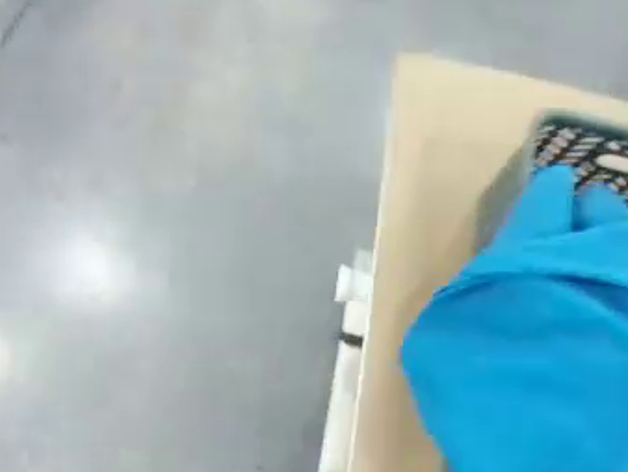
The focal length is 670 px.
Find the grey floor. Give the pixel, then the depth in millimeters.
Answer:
[91, 242], 1344 millimeters

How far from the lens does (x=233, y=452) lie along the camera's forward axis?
1276mm

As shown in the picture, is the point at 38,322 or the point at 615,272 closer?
the point at 615,272

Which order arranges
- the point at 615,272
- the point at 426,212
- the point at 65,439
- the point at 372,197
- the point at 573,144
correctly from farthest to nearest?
the point at 372,197 > the point at 65,439 > the point at 426,212 > the point at 573,144 > the point at 615,272

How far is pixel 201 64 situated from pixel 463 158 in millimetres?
1048

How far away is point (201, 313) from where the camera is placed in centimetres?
132.9

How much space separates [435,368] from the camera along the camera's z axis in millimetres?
370

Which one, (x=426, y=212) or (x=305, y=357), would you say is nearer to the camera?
(x=426, y=212)

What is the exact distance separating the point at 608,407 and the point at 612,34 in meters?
1.519

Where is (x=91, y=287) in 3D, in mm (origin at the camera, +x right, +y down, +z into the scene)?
(-453, 97, 1324)

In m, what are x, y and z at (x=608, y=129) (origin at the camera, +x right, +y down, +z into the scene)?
(0.186, -0.072, 0.399)

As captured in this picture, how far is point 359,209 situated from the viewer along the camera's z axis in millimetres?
1399

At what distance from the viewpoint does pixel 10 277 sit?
131.7cm

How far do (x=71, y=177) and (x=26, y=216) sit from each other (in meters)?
0.126

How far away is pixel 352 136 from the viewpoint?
1431 millimetres

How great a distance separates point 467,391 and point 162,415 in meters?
1.040

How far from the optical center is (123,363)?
4.252ft

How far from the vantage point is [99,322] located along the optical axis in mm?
1310
